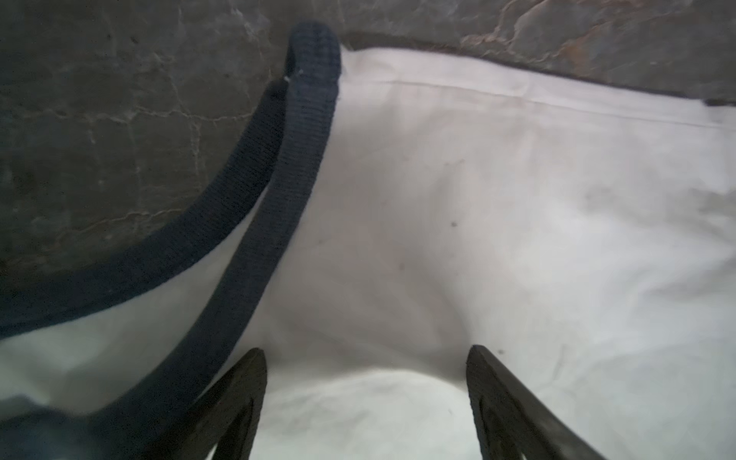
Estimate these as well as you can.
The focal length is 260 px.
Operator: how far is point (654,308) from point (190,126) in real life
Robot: I'd say 7.5 in.
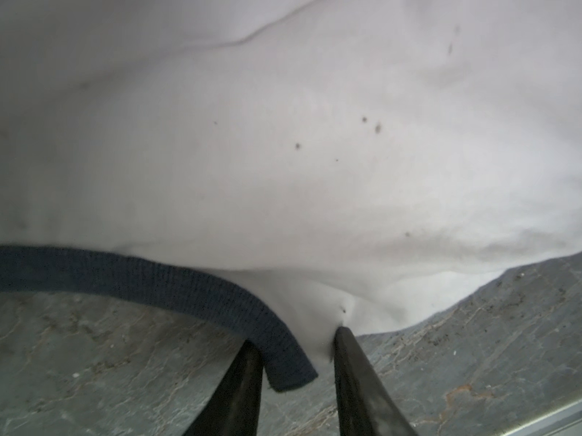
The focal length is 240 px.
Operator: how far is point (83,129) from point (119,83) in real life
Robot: I'd say 0.7 in.
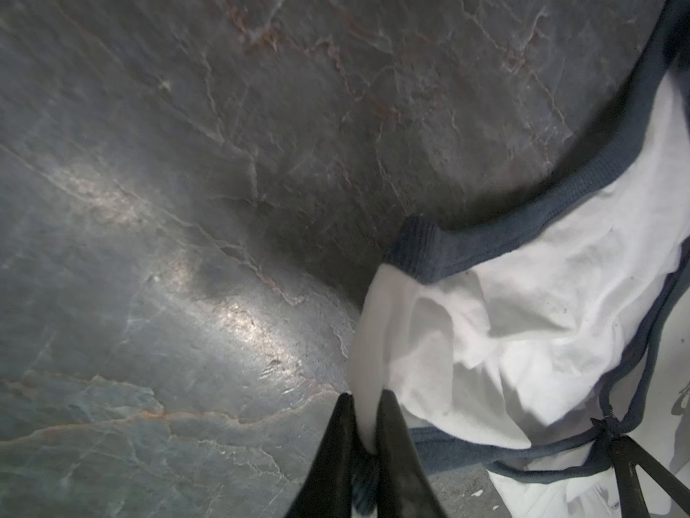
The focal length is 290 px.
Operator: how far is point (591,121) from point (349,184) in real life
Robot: I'd say 4.5 in.
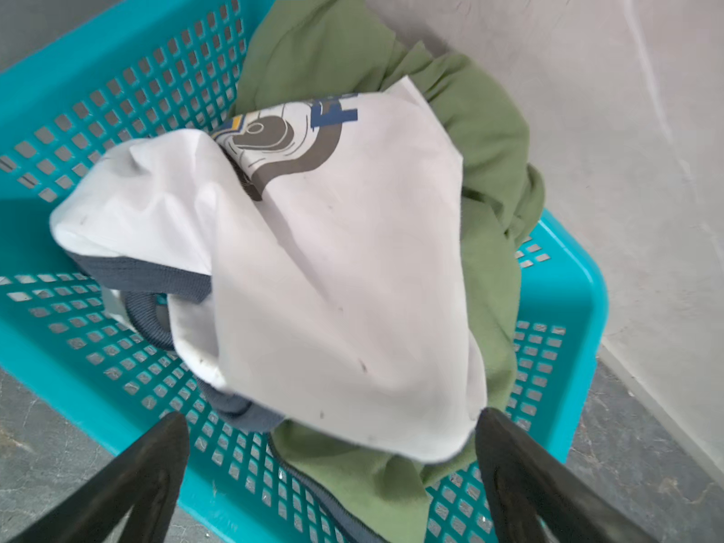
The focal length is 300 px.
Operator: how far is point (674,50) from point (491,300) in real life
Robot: I'd say 7.2 in.
